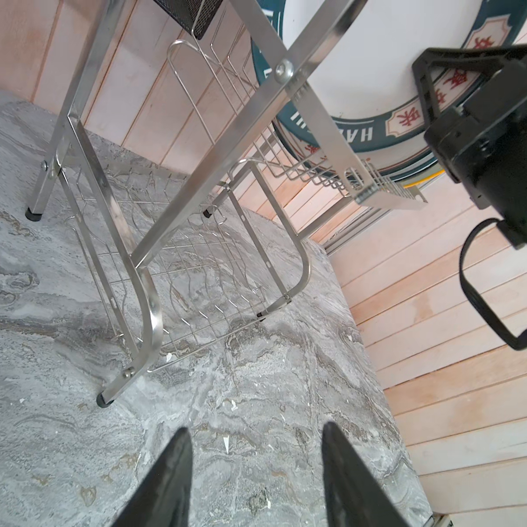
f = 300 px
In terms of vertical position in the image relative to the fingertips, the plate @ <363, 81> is further up.
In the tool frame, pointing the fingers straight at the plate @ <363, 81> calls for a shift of 8.1 cm to the right and 10.6 cm up.
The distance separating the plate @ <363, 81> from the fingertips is 24.2 cm.
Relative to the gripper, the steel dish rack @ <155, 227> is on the left.
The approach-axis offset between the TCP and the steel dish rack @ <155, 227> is 14.8 cm.
